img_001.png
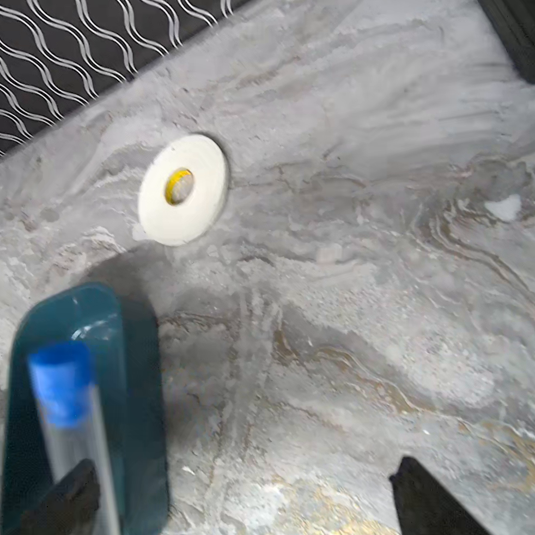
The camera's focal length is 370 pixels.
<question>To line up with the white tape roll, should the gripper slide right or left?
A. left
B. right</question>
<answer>A.</answer>
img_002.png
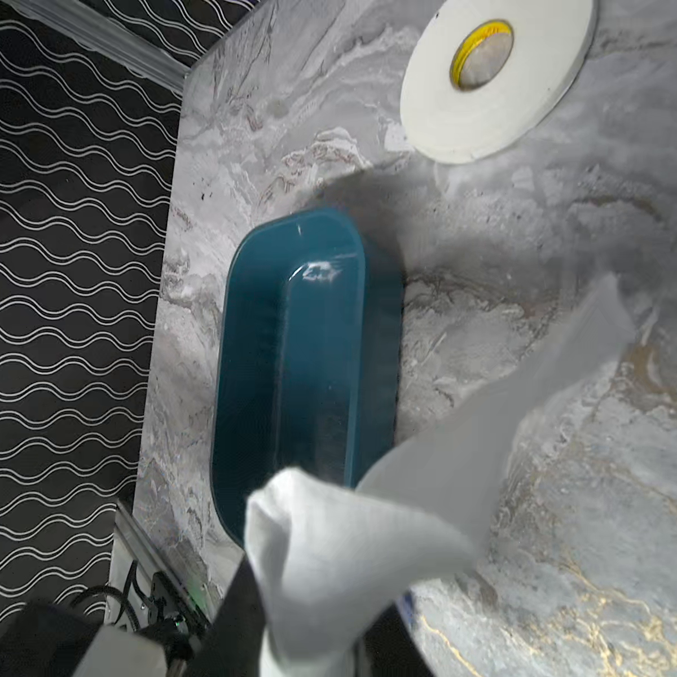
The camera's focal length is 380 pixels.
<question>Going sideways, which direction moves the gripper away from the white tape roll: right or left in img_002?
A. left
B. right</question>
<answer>A.</answer>
